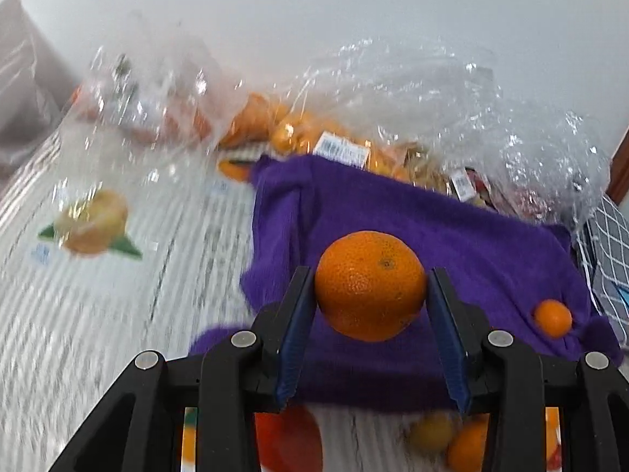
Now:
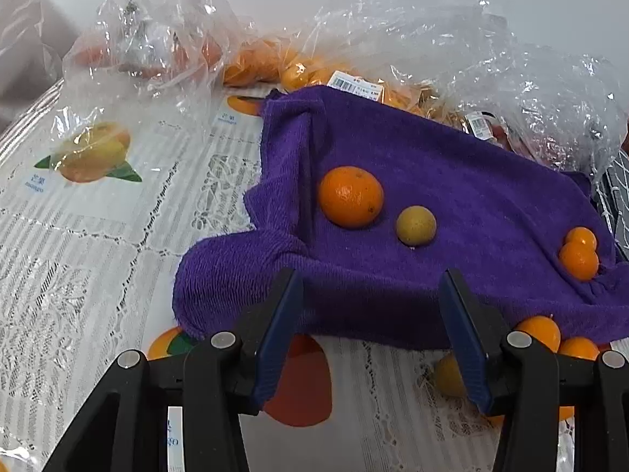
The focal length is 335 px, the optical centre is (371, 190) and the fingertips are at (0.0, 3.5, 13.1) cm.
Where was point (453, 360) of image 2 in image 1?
[428, 419]
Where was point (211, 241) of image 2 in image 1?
[215, 323]
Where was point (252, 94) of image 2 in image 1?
[242, 157]
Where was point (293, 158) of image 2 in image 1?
[284, 239]
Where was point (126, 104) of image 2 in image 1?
[121, 172]
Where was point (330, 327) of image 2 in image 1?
[321, 395]
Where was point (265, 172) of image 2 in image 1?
[257, 250]
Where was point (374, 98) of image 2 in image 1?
[361, 163]
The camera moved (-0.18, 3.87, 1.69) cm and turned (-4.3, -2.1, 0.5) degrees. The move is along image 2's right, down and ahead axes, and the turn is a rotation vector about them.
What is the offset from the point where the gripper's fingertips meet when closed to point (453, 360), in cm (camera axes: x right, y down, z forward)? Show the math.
In image 1: (428, 419)
Lens distortion: too large to triangulate
Depth ≈ 14.7 cm
Right of the camera ≈ 4.1 cm
Down from the camera ≈ 8.4 cm
From the fingertips = (right, down, depth) - fingertips = (4.1, 8.4, 14.7) - (0.0, 3.5, 13.1) = (4.1, 4.9, 1.6) cm
Between the fingers? no
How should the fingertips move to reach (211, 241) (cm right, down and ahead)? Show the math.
In image 1: (215, 323)
Lens distortion: too large to triangulate
Depth ≈ 13.7 cm
Right of the camera ≈ -7.1 cm
Down from the camera ≈ 2.3 cm
From the fingertips = (right, down, depth) - fingertips = (-7.1, 2.3, 13.7) - (0.0, 3.5, 13.1) = (-7.1, -1.2, 0.6) cm
Between the fingers? no
